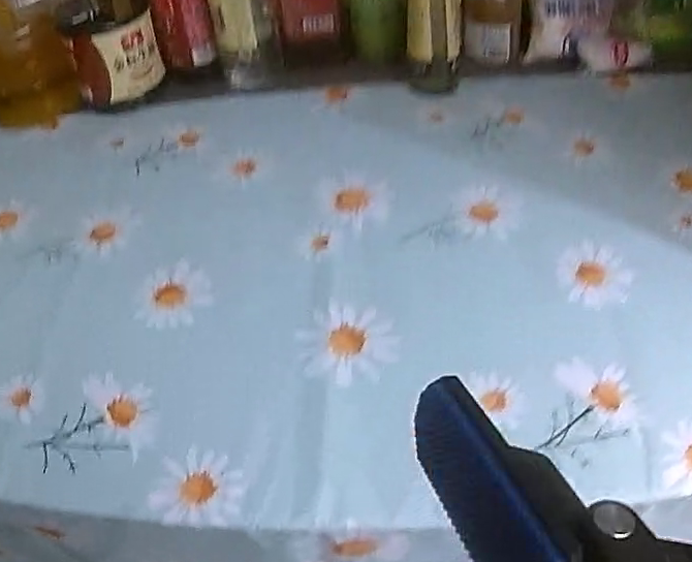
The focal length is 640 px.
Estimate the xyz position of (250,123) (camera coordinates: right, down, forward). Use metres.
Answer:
(-0.087, -0.147, 0.577)

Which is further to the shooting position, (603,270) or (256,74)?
(256,74)

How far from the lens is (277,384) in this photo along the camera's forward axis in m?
0.389

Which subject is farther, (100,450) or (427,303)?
(427,303)

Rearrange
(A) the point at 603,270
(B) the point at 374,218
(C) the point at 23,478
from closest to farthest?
1. (C) the point at 23,478
2. (A) the point at 603,270
3. (B) the point at 374,218

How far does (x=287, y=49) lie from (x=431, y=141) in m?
0.191

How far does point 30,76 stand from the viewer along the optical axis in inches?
22.59

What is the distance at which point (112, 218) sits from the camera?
19.60 inches

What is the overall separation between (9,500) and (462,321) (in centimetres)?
30.6

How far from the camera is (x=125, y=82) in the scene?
581 millimetres

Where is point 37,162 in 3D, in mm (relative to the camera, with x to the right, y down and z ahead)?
(-298, -115, 559)

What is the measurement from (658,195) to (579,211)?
3.17 inches

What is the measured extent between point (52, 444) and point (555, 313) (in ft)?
1.102

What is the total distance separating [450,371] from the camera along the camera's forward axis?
39.0 centimetres

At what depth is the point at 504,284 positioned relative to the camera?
434mm

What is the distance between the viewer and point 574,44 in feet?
1.973

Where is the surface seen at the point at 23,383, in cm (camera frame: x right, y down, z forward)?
(-21.4, 7.4, 38.7)

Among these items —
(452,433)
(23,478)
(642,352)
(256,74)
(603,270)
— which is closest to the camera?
(452,433)

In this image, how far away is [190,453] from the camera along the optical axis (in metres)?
0.356

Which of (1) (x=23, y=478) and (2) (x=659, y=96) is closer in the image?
(1) (x=23, y=478)

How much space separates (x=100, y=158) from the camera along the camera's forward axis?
21.89 inches

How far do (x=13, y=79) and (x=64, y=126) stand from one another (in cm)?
7.6

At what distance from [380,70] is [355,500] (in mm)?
442
